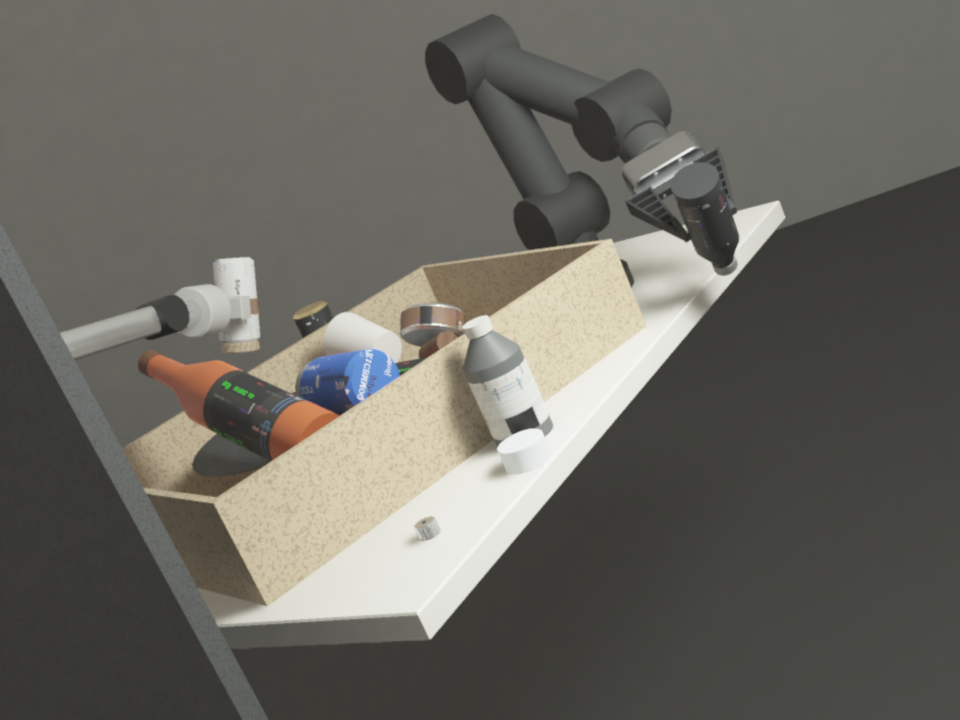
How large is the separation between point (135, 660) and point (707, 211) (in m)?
0.823

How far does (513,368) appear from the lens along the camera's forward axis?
1386mm

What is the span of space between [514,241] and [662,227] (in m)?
3.294

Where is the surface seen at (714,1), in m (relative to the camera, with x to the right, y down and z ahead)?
(0.794, -1.213, 4.424)

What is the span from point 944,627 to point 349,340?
1.147m

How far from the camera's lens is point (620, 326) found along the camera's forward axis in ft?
5.220

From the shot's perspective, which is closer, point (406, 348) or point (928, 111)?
point (406, 348)

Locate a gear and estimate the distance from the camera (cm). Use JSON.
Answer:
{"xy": [427, 528], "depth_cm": 127.8}

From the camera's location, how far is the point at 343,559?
4.346ft

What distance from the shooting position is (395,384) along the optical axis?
1.390 metres

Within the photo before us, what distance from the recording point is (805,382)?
331.4 cm

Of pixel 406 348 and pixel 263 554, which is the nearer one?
pixel 263 554

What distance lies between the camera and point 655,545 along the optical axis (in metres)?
2.835

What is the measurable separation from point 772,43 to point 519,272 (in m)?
3.023

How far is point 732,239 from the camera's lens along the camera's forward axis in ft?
5.055

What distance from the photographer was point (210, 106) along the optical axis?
487.5cm

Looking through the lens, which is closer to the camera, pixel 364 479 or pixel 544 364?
pixel 364 479

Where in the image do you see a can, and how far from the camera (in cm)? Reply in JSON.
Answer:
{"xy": [430, 322], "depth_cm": 166.0}

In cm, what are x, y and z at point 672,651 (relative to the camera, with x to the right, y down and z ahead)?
(35.7, 54.0, 242.2)
